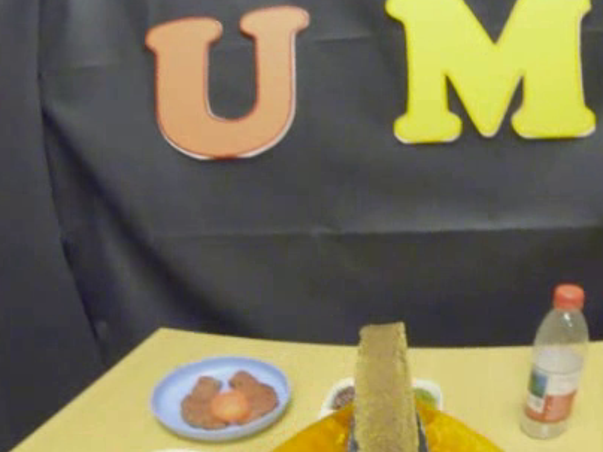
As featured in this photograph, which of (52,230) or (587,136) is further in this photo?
(52,230)

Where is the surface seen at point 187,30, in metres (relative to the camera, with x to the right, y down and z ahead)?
(-0.238, -0.419, 0.840)

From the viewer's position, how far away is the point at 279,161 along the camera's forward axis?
33.47 inches

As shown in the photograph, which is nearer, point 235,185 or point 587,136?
point 587,136

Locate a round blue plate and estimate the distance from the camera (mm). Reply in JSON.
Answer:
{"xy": [179, 388], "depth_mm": 675}

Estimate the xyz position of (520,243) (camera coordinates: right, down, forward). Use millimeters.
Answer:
(377, 40, 777)

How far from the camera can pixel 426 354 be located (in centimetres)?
72.9

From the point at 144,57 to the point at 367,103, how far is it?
0.47m

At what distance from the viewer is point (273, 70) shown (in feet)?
2.69

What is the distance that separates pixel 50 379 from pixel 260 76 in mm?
855

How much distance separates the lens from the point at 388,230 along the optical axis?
83.0 centimetres

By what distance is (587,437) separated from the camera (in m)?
0.46

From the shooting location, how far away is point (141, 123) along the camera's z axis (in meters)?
0.89

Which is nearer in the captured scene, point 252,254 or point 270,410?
point 270,410

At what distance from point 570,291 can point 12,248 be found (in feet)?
3.18

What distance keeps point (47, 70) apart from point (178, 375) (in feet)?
2.42

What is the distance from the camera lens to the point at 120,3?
856 mm

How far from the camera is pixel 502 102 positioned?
2.416 feet
